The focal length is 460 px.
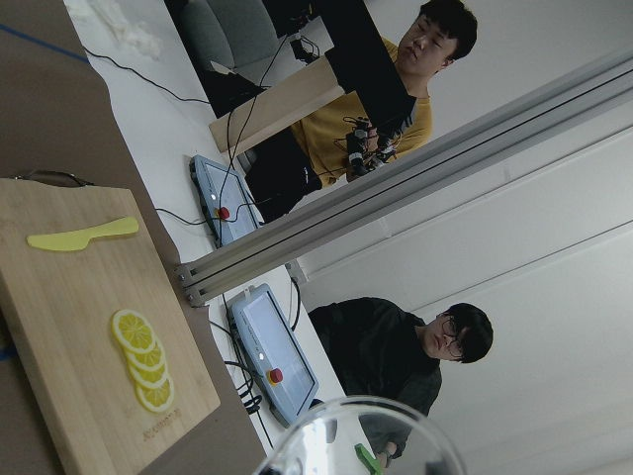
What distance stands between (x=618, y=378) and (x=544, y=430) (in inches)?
18.32

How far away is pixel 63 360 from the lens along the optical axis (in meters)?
0.44

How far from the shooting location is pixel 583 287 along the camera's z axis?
7.615 ft

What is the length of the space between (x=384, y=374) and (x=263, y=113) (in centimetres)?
95.9

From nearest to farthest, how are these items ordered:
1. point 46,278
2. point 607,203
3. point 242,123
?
1. point 46,278
2. point 242,123
3. point 607,203

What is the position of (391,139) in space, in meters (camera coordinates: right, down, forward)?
(0.203, -0.268, 1.267)

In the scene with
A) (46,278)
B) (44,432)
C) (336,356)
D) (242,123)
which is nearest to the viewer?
(44,432)

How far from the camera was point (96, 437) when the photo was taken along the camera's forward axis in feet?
1.42

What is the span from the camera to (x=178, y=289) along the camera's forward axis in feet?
2.18

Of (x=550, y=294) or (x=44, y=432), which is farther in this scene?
(x=550, y=294)

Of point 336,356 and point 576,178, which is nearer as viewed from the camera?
point 336,356

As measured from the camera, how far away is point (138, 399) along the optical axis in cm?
49.8

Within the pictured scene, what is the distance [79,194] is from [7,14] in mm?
279

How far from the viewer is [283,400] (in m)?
0.97

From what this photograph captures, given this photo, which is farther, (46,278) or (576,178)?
(576,178)

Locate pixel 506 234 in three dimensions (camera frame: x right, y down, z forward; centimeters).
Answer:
(98.5, -1.0, 238.2)

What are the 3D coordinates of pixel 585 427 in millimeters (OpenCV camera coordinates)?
(1399, 1006, 2384)

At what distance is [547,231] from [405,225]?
0.72m

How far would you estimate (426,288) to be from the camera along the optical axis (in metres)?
2.52

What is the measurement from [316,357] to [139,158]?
725 millimetres

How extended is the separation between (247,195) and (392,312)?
2.346 feet

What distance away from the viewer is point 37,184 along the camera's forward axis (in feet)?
1.65

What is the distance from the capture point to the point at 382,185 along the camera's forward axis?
59.9 cm
